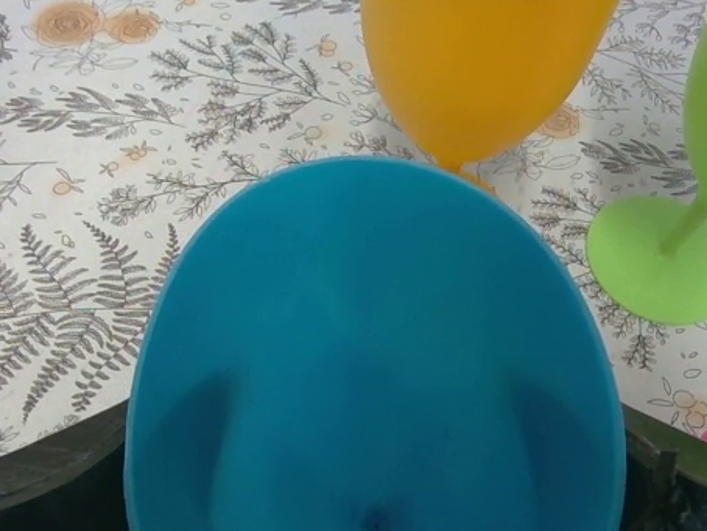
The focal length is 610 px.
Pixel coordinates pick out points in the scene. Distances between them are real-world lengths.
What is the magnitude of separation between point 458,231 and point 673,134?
0.287 meters

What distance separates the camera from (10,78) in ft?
1.192

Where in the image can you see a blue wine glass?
(371, 416)

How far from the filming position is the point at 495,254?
0.371ft

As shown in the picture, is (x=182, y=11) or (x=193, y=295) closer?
(x=193, y=295)

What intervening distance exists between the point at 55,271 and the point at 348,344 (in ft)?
0.718

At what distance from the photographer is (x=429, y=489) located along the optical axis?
0.125 m

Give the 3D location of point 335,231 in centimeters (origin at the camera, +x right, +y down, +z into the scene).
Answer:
(-0.3, -0.7, 12.3)

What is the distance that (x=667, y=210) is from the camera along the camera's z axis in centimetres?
31.4

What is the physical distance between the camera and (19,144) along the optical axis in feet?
1.111

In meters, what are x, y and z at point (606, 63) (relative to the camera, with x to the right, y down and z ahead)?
(0.155, -0.123, 0.371)

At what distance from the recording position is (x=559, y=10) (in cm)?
15.7

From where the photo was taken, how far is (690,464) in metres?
0.080

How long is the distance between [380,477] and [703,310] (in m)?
0.227

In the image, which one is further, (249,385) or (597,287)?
(597,287)

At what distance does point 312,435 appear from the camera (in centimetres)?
12.9

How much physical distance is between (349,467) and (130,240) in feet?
0.709

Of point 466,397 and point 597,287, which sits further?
point 597,287
